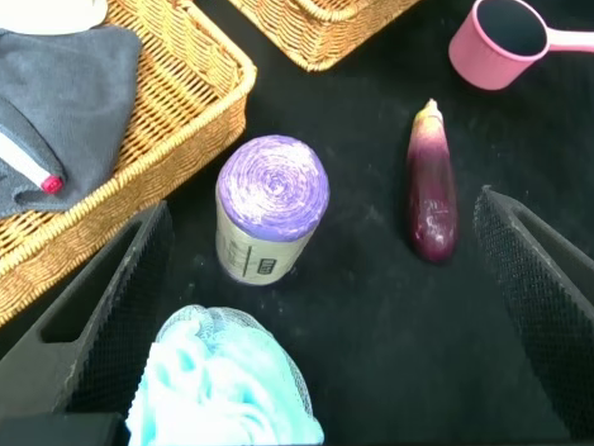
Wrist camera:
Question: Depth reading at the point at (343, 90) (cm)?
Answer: ~40.4 centimeters

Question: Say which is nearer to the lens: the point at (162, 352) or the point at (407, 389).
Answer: The point at (162, 352)

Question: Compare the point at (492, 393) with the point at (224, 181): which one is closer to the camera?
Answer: The point at (224, 181)

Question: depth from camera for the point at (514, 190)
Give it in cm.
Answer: ~40.8 centimeters

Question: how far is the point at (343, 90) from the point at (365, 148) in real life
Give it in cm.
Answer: ~6.7 centimeters

